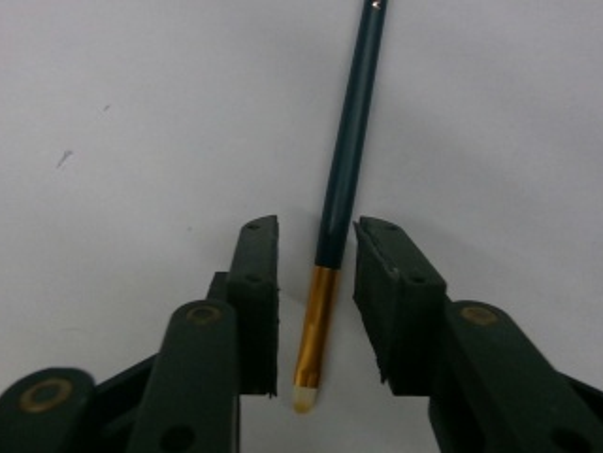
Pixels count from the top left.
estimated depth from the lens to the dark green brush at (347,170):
4.5 in
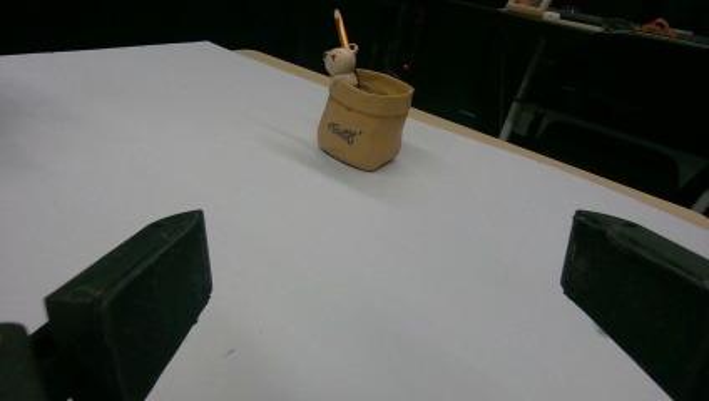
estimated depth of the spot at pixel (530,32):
38.2 in
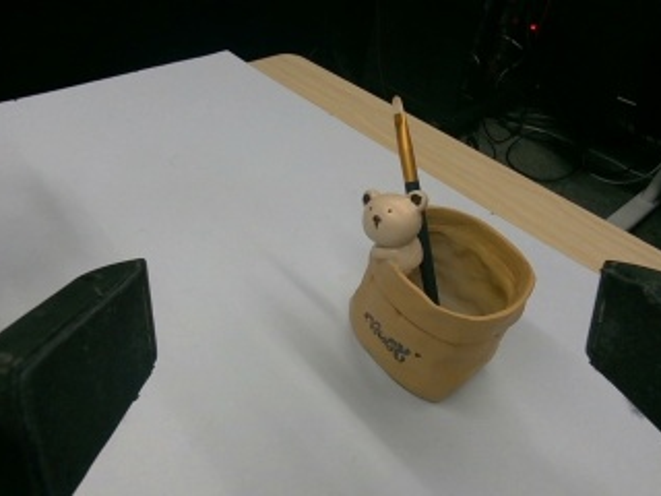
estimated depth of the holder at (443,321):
7.7 in
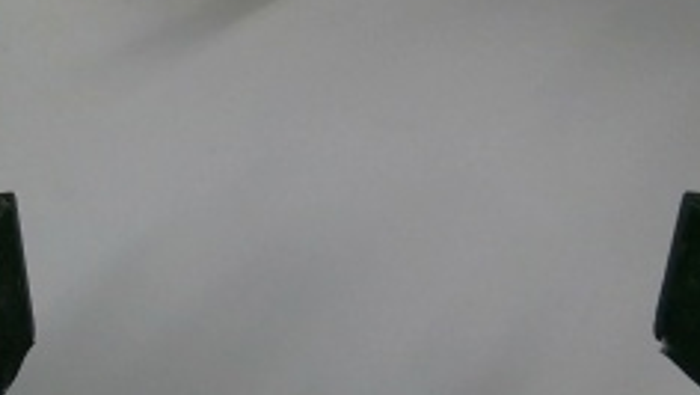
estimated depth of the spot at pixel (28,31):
8.6 in
